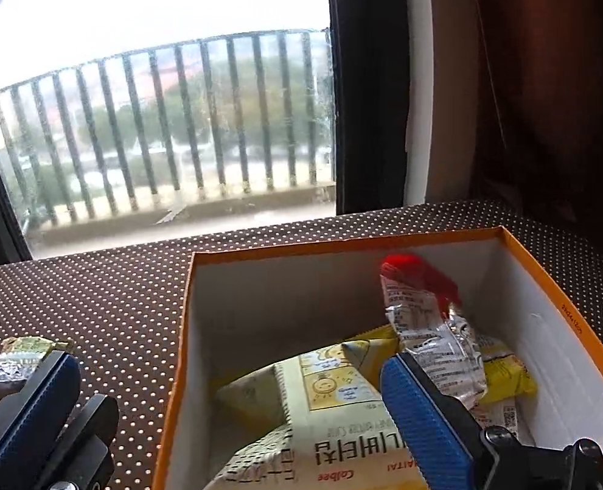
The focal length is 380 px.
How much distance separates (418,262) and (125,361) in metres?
0.288

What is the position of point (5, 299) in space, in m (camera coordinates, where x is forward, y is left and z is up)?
(0.396, 0.403, -0.076)

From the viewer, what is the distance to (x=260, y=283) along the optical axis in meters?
0.302

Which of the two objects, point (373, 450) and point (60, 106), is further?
point (60, 106)

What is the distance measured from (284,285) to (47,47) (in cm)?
58.9

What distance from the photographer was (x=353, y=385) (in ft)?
0.635

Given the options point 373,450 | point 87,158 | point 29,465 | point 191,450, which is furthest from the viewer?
point 87,158

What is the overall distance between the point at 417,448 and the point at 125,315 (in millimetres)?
378

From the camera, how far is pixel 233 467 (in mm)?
170

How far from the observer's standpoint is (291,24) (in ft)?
1.892

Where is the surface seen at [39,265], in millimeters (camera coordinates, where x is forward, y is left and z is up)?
(467, 392, -30)

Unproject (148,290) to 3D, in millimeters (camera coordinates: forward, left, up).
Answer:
(422, 183, -55)

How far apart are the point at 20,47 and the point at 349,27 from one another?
579 mm

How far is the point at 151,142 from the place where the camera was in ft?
2.079

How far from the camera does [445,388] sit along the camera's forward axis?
0.212 metres

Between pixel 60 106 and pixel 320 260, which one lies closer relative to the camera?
pixel 320 260

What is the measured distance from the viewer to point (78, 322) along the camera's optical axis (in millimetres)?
369

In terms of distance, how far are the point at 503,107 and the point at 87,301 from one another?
0.622 m

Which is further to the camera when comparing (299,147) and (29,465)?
(299,147)

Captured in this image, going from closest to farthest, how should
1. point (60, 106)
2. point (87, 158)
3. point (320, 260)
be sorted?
point (320, 260), point (60, 106), point (87, 158)

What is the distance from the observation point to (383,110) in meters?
0.622

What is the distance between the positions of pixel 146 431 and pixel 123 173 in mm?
528

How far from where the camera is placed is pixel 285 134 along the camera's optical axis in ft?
2.258
